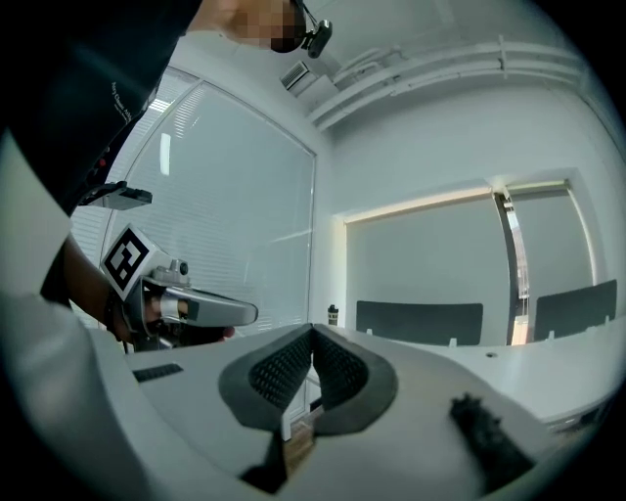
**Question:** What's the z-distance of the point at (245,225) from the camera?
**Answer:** Approx. 81.9 centimetres

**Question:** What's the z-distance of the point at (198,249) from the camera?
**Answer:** Approx. 63.0 centimetres

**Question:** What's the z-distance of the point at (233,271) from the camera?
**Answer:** Approx. 74.1 centimetres

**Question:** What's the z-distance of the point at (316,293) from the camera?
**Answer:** Approx. 111.6 centimetres

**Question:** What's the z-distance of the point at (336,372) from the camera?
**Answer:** Approx. 7.9 centimetres

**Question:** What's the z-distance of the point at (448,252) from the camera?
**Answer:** Approx. 82.1 centimetres

